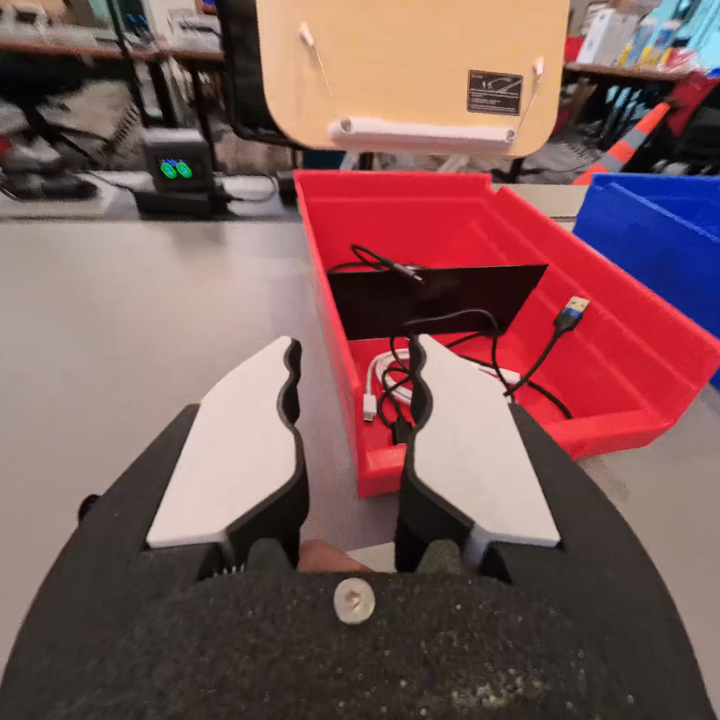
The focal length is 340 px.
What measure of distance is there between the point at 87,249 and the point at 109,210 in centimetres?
10.9

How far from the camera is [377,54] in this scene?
0.356 m

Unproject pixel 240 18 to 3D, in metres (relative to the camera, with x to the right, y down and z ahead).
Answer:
(-0.455, -1.299, 1.320)

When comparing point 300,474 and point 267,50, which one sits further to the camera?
point 267,50

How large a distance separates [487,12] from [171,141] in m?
0.386

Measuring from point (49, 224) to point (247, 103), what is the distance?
4.916 feet

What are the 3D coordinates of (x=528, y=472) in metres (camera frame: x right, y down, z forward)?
(0.036, 0.024, 0.072)

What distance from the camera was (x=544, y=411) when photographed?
0.916 ft

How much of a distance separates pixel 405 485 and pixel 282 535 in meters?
0.029

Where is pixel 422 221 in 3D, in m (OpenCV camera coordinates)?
(0.072, -0.156, 0.388)

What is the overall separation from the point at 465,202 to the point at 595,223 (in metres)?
0.174

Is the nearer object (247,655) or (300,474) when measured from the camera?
(247,655)

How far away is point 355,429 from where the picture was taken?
164 millimetres

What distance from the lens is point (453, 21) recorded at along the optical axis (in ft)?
1.203

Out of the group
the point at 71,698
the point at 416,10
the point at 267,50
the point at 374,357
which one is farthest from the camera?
the point at 416,10

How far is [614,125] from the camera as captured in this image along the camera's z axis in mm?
3925

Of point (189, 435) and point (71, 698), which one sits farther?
point (189, 435)

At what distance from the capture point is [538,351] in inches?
11.99

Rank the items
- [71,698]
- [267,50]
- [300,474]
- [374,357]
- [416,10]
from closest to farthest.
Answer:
[71,698] < [300,474] < [374,357] < [267,50] < [416,10]

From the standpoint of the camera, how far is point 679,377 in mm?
207

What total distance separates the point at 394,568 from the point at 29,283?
420 millimetres

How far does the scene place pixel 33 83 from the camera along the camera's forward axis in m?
1.958

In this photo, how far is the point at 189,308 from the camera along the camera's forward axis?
330 mm
